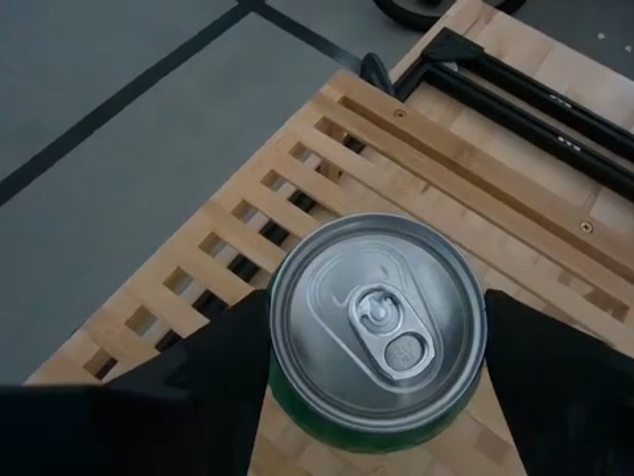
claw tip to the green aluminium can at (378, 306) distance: 7 millimetres
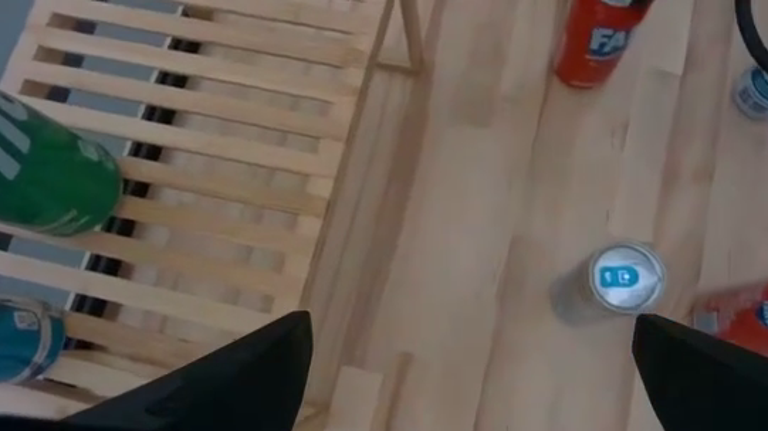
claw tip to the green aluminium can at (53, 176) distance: 267 millimetres
